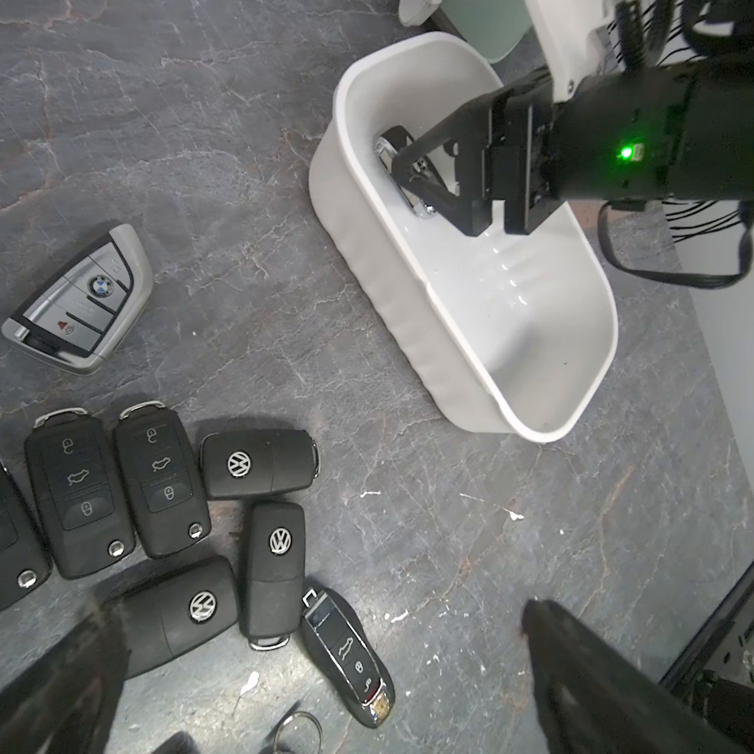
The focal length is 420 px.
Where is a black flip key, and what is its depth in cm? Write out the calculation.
Pixel: (251, 462)
Edge pixels: (201, 469), (318, 455)
Span in pixels = √((318 - 201)² + (469 - 455)²) = 118 px
Real span ≈ 6.5 cm
Distance = focal length · real span / span in pixels = 420 · 6.5 / 118 = 23.1 cm
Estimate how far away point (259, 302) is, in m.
0.257
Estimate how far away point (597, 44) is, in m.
0.223
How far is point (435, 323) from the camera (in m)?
0.248
